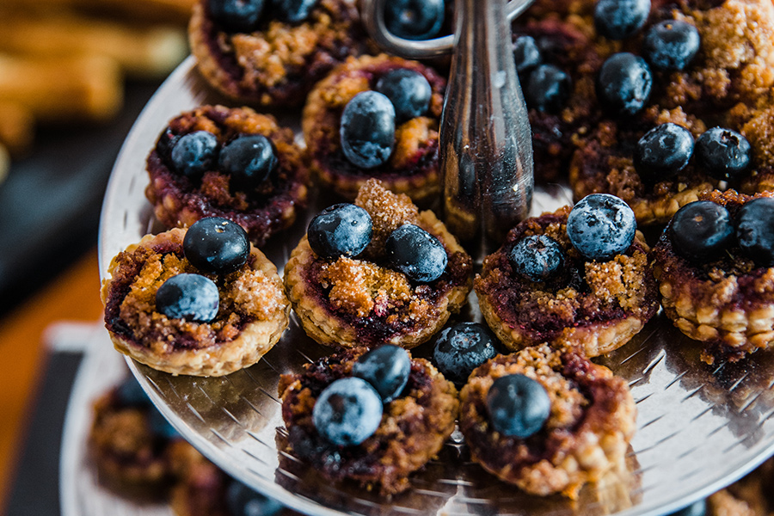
Prompt: Is the blueberry mini tart near (569,280) small enough across to fit a 3 inches opening? (Y/N)
Response: Y

Prompt: Guess the length of the shiny dark blueberry near (368,130). (Unit: inches)
Response: 0.8 inches

Prompt: Looking at the picture, what's the actual width of the shiny dark blueberry near (368,130) (inches)?
Response: 0.6 inches

Prompt: Check whether the width of the blueberry tart with two berries near (194,300) is under 4 inches. (Y/N)
Response: Y

